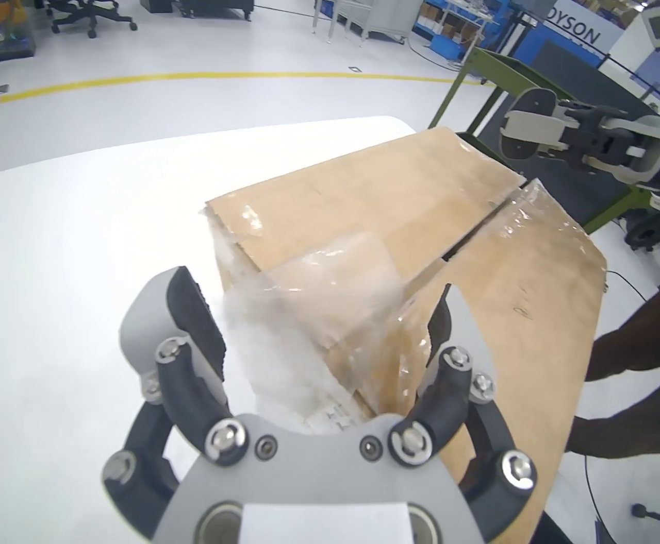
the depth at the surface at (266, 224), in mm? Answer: Measured from the camera, the surface at (266, 224) is 152 mm away.
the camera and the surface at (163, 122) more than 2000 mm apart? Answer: No
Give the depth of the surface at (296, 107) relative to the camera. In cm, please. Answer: The surface at (296, 107) lies at roughly 187.4 cm from the camera.
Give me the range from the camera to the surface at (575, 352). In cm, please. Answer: Measured from the camera, the surface at (575, 352) is 15.9 cm away.
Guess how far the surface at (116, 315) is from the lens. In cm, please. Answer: The camera is separated from the surface at (116, 315) by 25.2 cm.
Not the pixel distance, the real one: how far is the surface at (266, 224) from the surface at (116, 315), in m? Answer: From the surface at (266, 224) to the surface at (116, 315) it is 0.223 m.
